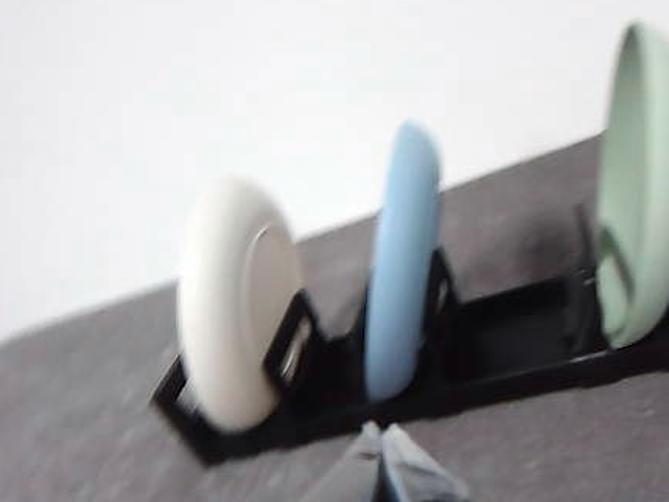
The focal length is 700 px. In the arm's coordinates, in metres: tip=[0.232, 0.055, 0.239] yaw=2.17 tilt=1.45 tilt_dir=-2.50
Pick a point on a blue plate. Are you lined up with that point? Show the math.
Blue plate: at (409, 215)
Spot straight below the gripper: below the image
Offset right in the image ~ -0.004 m
Offset up in the image ~ 0.274 m
Image right, in the arm's axes = (cos(yaw), sin(yaw)) = (cos(2.17), sin(2.17)) = (-0.564, 0.826)
Image up, in the arm's axes = (-sin(yaw), cos(yaw)) = (-0.826, -0.564)
Move = offset right * image right + offset up * image up = -0.004 * (-0.564, 0.826) + 0.274 * (-0.826, -0.564) = (-0.224, -0.158) m
New position = tip + move = (0.232, 0.055) + (-0.224, -0.158) = (0.008, -0.103) m
Length of the move = sqrt((-0.224)**2 + (-0.158)**2) = 0.274 m
Lined up (within 0.02 m)? 0.274 >= 0.02, so no
